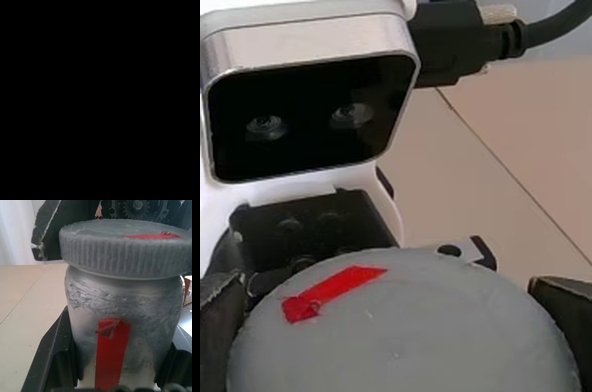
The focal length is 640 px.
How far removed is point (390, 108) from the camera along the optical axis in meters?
0.137

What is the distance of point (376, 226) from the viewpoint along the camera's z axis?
153 millimetres

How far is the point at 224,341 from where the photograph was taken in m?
0.084

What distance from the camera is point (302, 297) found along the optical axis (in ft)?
0.303

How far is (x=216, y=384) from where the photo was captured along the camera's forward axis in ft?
0.253

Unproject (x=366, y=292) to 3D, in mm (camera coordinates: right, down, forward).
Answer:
(-4, 14, 93)

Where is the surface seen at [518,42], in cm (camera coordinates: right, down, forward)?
(2.9, -3.6, 15.5)

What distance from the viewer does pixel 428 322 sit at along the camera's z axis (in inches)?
3.47

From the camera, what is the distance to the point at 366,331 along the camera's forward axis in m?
0.086

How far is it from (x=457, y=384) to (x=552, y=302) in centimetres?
2.3

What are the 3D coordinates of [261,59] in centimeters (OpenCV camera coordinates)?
(-2.4, -2.4, 11.2)

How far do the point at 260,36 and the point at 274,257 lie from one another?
0.051m

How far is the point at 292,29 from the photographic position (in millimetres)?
116

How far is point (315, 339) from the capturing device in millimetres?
85
